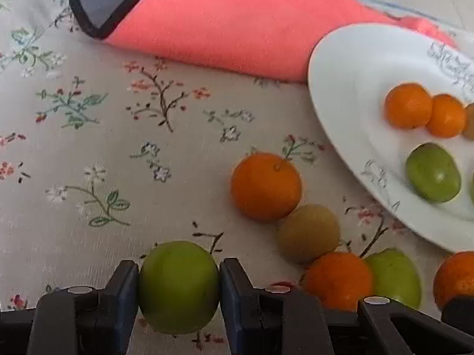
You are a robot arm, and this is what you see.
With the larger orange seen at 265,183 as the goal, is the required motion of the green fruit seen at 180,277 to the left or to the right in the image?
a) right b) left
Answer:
a
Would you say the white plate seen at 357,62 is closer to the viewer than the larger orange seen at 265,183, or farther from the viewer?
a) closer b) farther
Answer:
b
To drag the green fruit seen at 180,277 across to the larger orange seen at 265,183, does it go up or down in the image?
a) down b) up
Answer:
b
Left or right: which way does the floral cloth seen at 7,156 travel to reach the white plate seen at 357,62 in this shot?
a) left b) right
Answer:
b
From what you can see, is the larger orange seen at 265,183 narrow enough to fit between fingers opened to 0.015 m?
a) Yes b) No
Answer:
b
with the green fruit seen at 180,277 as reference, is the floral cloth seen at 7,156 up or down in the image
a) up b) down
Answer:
a
